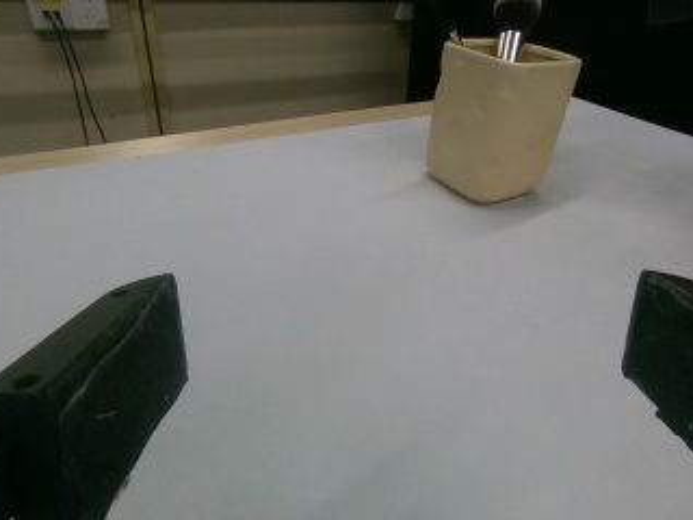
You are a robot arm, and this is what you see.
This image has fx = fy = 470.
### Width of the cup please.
It's about 100 mm across.

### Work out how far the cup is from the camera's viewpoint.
Roughly 327 mm.

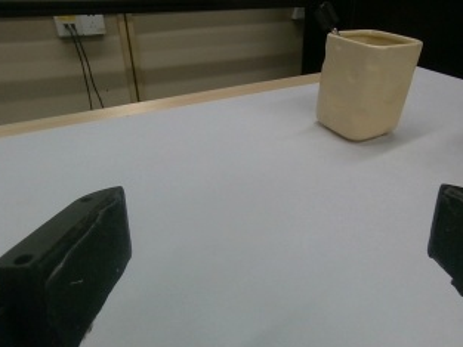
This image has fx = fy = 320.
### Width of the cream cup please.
It's about 98 mm across.

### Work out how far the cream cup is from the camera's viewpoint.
Roughly 333 mm.

